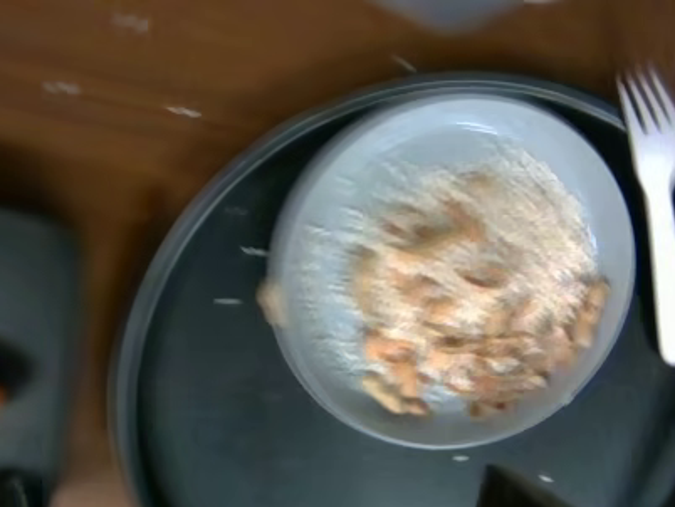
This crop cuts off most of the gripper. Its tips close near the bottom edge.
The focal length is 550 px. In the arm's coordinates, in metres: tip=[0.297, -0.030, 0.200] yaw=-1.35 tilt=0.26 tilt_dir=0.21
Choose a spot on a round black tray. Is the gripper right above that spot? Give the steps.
Round black tray: at (205, 487)
Where the gripper would land: (254, 288)
Offset right in the picture ≈ -0.028 m
Offset up in the picture ≈ -0.123 m
Picture right, in the arm's axes = (cos(yaw), sin(yaw)) = (cos(-1.35), sin(-1.35)) = (0.219, -0.976)
Picture up, in the arm's axes = (-sin(yaw), cos(yaw)) = (0.976, 0.219)
Move = offset right × picture right + offset up × picture up = -0.028 × (0.219, -0.976) + (-0.123) × (0.976, 0.219) = (-0.126, 0.000) m
Target = tip + move = (0.297, -0.030) + (-0.126, 0.000) = (0.171, -0.030) m
Distance to move = √((-0.126)² + 0.000²) = 0.126 m
Lined up (within 0.02 m)? 0.126 ≥ 0.02, so no
